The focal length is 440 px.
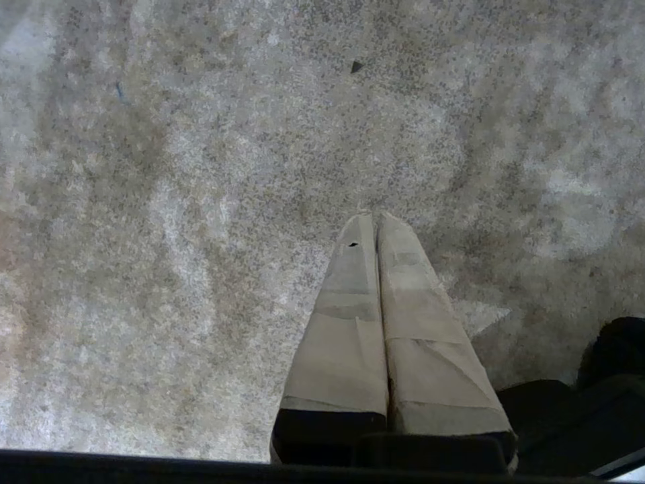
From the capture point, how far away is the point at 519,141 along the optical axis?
1.511 ft

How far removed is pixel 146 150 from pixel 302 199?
17.7 centimetres

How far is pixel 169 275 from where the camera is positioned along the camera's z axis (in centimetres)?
51.2

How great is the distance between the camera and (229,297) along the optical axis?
515mm

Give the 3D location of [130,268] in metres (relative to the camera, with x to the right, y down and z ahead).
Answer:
(-0.226, 0.032, 0.513)

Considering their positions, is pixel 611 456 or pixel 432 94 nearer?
pixel 611 456

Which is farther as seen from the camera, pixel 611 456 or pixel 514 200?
pixel 514 200

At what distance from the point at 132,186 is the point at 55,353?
0.792 feet

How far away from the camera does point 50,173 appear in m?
0.492

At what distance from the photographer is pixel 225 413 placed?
1.811ft

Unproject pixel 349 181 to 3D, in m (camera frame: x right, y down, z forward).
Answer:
(0.029, -0.066, 0.479)

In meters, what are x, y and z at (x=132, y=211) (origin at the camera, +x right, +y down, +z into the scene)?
(-0.215, -0.034, 0.497)

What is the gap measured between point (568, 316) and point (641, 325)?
0.243 feet

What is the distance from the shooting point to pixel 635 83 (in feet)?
1.448

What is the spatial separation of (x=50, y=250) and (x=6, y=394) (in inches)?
8.45

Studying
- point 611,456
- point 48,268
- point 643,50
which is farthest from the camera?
point 48,268

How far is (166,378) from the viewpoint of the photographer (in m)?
0.544

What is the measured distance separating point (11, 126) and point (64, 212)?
4.08 inches

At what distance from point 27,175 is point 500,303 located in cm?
55.8

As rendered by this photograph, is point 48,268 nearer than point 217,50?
No

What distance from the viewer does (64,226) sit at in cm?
50.6

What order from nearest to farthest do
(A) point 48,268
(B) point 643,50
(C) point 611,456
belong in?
(C) point 611,456
(B) point 643,50
(A) point 48,268

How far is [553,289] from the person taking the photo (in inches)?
19.56
